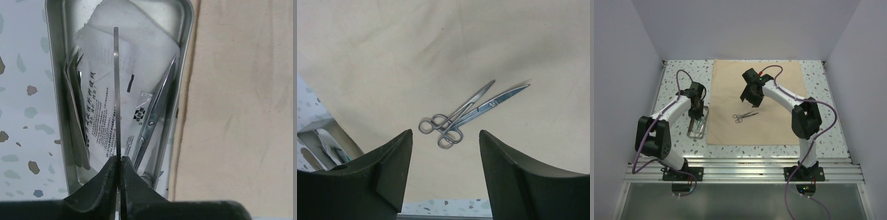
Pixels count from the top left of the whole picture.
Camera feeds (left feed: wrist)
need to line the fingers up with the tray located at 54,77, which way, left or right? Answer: From what I can see, left.
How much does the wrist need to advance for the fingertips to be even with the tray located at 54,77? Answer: 0.045 m in the pointing direction.
